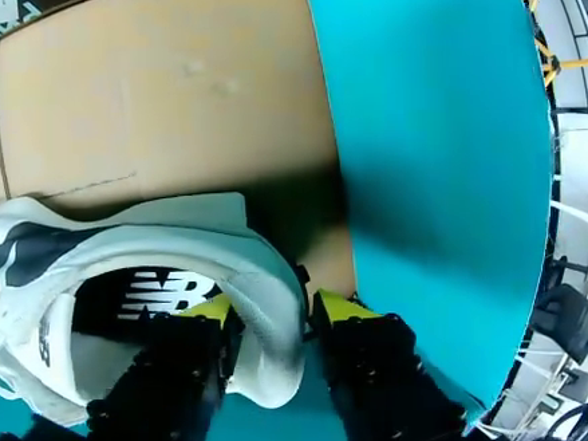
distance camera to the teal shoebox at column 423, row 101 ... 10.6 cm
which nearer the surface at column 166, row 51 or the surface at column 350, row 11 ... the surface at column 350, row 11
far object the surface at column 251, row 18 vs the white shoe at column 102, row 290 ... the surface at column 251, row 18
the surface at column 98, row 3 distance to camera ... 11.8 cm
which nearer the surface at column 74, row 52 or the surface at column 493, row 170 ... the surface at column 493, row 170
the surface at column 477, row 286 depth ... 10.3 cm
